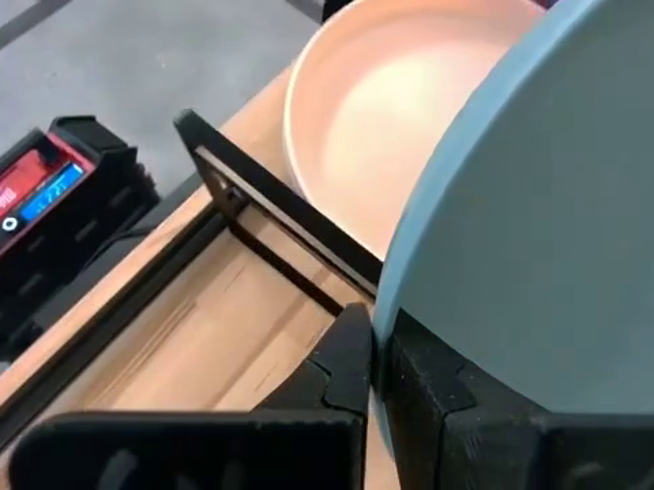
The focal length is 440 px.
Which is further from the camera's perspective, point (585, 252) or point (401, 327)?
point (585, 252)

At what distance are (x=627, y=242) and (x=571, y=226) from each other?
0.02m

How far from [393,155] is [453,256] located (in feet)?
0.53

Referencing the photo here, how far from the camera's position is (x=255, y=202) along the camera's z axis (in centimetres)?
25.0

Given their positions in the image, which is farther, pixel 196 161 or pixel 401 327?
pixel 196 161

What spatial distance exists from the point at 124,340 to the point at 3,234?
66.4cm

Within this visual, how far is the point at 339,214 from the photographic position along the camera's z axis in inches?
9.53

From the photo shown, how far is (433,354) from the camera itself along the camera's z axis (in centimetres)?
7.7

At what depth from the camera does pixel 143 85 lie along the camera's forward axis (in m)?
1.44

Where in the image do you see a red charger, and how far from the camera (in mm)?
[0, 217], 845 mm

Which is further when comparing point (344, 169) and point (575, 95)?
point (344, 169)

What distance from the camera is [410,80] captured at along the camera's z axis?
27.5 centimetres

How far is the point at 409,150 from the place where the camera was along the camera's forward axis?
0.850 ft

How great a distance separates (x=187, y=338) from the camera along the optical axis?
358mm

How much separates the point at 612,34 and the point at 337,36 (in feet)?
0.65

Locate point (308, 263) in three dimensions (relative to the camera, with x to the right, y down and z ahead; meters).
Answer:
(-0.016, 0.016, 0.386)

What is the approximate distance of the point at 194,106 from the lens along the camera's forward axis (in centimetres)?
141.9

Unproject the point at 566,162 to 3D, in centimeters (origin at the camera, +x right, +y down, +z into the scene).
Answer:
(5.6, -1.9, 10.1)
